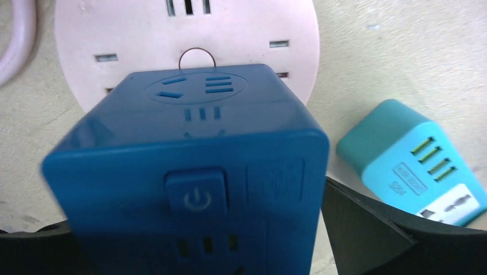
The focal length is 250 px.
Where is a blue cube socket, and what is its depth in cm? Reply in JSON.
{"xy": [183, 171], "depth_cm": 5.4}
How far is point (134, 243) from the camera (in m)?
0.062
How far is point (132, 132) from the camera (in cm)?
5.5
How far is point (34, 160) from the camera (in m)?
0.140
